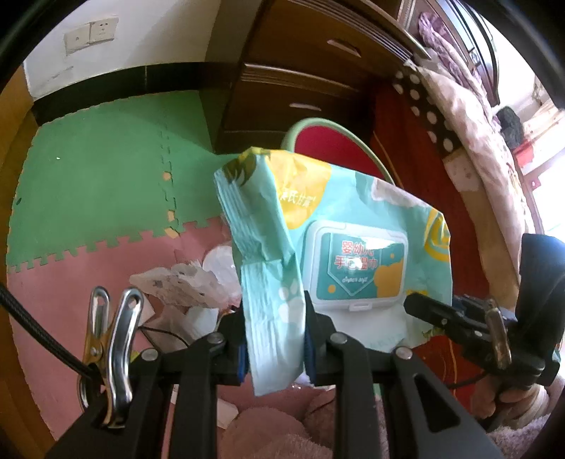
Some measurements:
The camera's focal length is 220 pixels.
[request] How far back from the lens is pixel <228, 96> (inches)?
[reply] 15.2 in.
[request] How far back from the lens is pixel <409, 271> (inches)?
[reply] 6.3 in.
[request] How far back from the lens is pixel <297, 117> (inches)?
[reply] 20.0 in.
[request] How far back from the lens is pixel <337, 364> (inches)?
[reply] 2.7 in.
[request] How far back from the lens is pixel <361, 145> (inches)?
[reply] 15.9 in.
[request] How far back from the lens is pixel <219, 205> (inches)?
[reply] 20.3 in.
